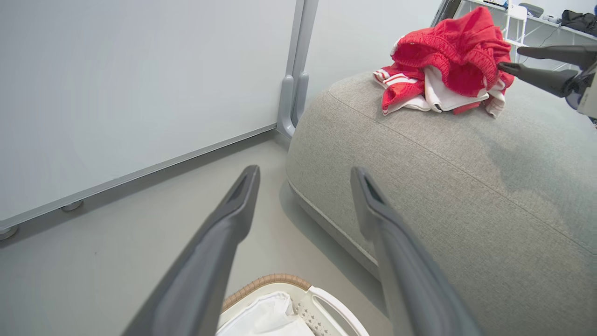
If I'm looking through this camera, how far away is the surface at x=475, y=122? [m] 0.342 m
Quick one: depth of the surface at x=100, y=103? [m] 0.374 m
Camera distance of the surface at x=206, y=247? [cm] 6.5 cm
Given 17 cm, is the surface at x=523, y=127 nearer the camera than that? no
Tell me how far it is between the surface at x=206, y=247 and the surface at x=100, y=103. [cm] 45.8 cm
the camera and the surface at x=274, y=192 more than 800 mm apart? no
